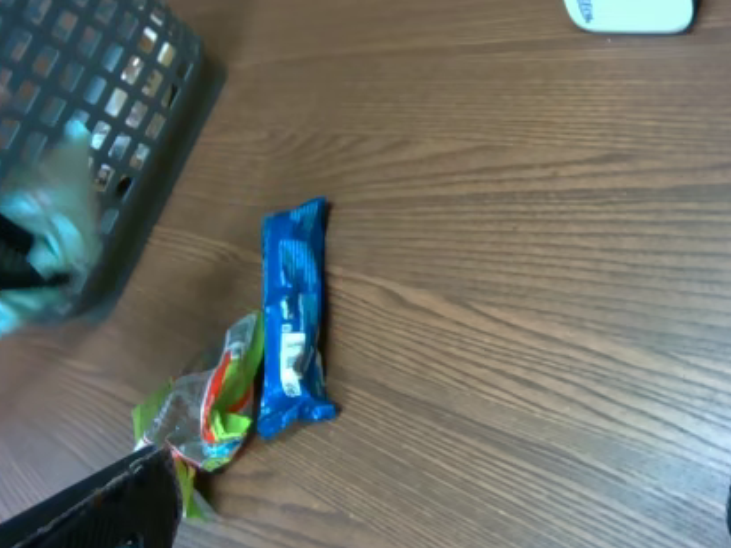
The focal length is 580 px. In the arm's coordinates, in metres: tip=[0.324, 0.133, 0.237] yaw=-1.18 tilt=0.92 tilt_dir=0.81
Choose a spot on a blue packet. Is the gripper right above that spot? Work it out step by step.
Blue packet: at (297, 401)
Where the gripper would land: (676, 493)
Offset right in the picture ≈ -0.242 m
Offset up in the picture ≈ 0.059 m
Picture right, in the arm's axes = (cos(yaw), sin(yaw)) = (cos(-1.18), sin(-1.18)) = (0.381, -0.925)
Picture up, in the arm's axes = (-sin(yaw), cos(yaw)) = (0.925, 0.381)
Move = offset right × picture right + offset up × picture up = -0.242 × (0.381, -0.925) + 0.059 × (0.925, 0.381) = (-0.038, 0.246) m
New position = tip + move = (0.324, 0.133) + (-0.038, 0.246) = (0.286, 0.379) m
Length of the move = √((-0.038)² + 0.246²) = 0.249 m
Lined up (within 0.02 m)? 0.249 ≥ 0.02, so no
